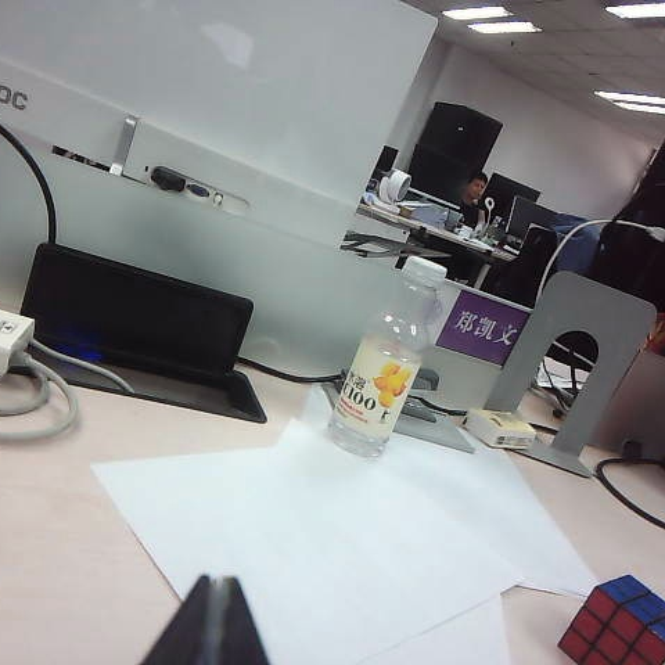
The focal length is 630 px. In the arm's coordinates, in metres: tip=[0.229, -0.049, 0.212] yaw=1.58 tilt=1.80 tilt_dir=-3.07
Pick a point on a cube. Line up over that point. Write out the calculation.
Cube: pixel (622, 626)
Where the gripper would land: below the image
Offset right in the image ≈ 0.303 m
Offset up in the image ≈ 0.278 m
Image right, in the arm's axes = (cos(yaw), sin(yaw)) = (cos(1.58), sin(1.58)) = (-0.009, 1.000)
Image up, in the arm's axes = (-sin(yaw), cos(yaw)) = (-1.000, -0.009)
Move = offset right * image right + offset up * image up = 0.303 * (-0.009, 1.000) + 0.278 * (-1.000, -0.009) = (-0.281, 0.300) m
Target = tip + move = (0.229, -0.049) + (-0.281, 0.300) = (-0.052, 0.251) m
Length of the move = sqrt((-0.281)^2 + 0.300^2) = 0.411 m
Already lined up (within 0.02 m)? 0.411 >= 0.02, so no
